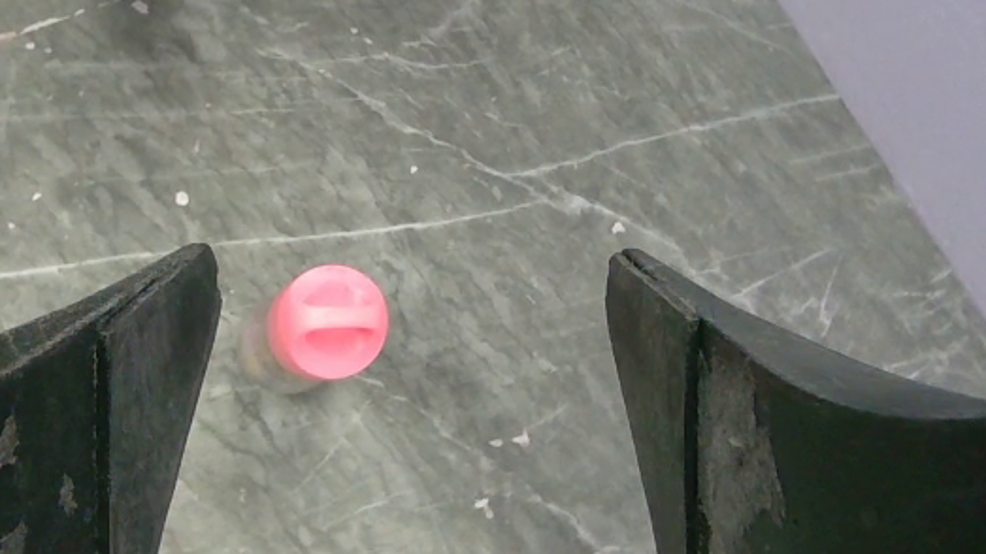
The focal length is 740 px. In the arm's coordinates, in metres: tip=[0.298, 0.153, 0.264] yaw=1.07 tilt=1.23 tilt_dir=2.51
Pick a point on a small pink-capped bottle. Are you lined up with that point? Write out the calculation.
Small pink-capped bottle: at (323, 332)
Going straight down, the gripper lands at: (308, 326)
Offset right in the image: about 0.005 m
Offset up in the image: about -0.002 m
Image right, in the arm's axes = (cos(yaw), sin(yaw)) = (cos(1.07), sin(1.07)) = (0.480, 0.877)
Image up, in the arm's axes = (-sin(yaw), cos(yaw)) = (-0.877, 0.480)
Move = offset right * image right + offset up * image up = 0.005 * (0.480, 0.877) + (-0.002) * (-0.877, 0.480) = (0.004, 0.003) m
Goal = tip + move = (0.298, 0.153) + (0.004, 0.003) = (0.302, 0.156) m
Distance to move = sqrt(0.004^2 + 0.003^2) = 0.005 m
Lined up (within 0.02 m)? 0.005 < 0.02, so yes
